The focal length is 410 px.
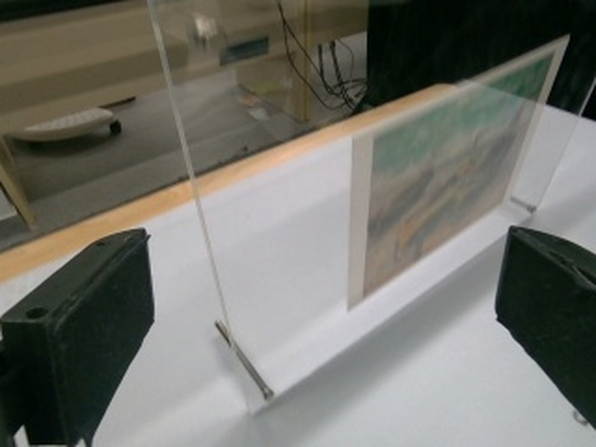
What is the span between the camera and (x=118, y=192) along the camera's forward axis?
1.430 metres

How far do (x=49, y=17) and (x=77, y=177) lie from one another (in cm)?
60.7

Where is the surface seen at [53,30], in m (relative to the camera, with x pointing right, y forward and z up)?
(-0.679, 1.084, 0.534)

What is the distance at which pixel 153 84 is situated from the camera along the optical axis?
133.2 centimetres

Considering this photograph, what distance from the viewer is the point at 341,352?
0.965ft

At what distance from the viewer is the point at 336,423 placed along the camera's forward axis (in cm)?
25.7

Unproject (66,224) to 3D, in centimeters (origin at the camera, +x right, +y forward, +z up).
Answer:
(-77.4, 131.1, -0.3)

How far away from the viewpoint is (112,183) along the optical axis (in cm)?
147.4

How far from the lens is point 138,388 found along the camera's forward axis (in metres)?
0.274

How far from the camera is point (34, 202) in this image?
1398 mm

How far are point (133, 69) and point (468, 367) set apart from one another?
1.314 meters

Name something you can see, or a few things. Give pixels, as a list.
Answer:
- small metal pin (246, 364)

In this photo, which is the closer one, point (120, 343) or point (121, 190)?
point (120, 343)

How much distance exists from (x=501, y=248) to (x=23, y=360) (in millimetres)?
384

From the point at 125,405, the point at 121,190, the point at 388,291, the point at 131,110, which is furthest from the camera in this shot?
the point at 131,110

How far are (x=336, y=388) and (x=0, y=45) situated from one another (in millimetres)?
1257

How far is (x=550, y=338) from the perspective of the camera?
8.1 cm

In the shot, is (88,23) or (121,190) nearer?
(88,23)
